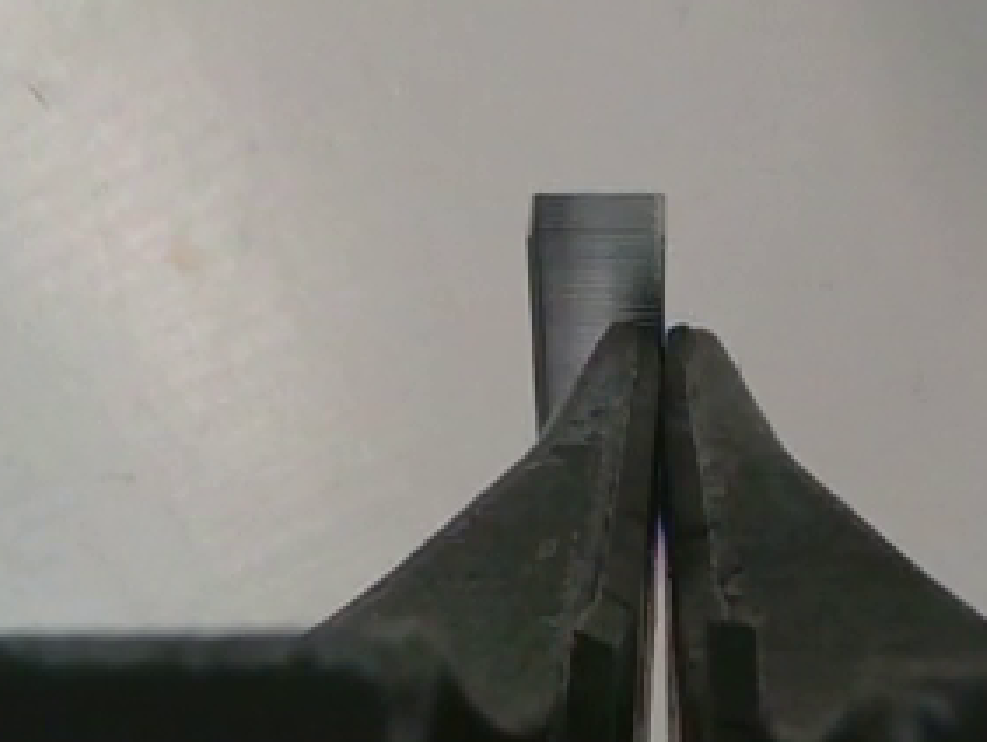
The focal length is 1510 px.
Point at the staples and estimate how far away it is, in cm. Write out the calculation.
Position in the image: (596, 260)
Edges: (530, 315), (663, 315)
Apparent span = 663 - 530 = 133 px
Physical span ≈ 1.2 cm
Depth = focal length × physical span / apparent span = 1510 × 1.2 / 133 = 13.6 cm
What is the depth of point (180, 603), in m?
0.247
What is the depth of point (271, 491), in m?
0.238
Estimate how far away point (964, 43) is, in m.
0.211
